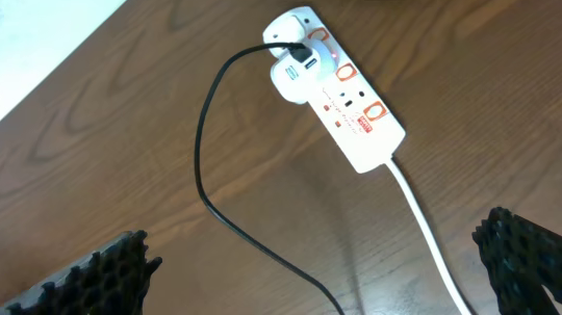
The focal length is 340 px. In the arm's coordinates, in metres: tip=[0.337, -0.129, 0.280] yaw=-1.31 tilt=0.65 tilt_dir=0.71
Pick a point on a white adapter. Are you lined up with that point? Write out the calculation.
White adapter: pixel (318, 79)
Spot straight below the gripper: (385, 196)
Offset right in the image ≈ -0.058 m
Offset up in the image ≈ 0.120 m
Image right, in the arm's axes = (cos(yaw), sin(yaw)) = (cos(-1.31), sin(-1.31)) = (0.258, -0.966)
Image up, in the arm's axes = (-sin(yaw), cos(yaw)) = (0.966, 0.258)
Move = offset right · image right + offset up · image up = -0.058 · (0.258, -0.966) + 0.120 · (0.966, 0.258) = (0.101, 0.087) m
Goal = tip + move = (0.337, -0.129) + (0.101, 0.087) = (0.438, -0.042) m
Length of the move = √(0.101² + 0.087²) = 0.133 m
Lined up (within 0.02 m)? 0.133 ≥ 0.02, so no
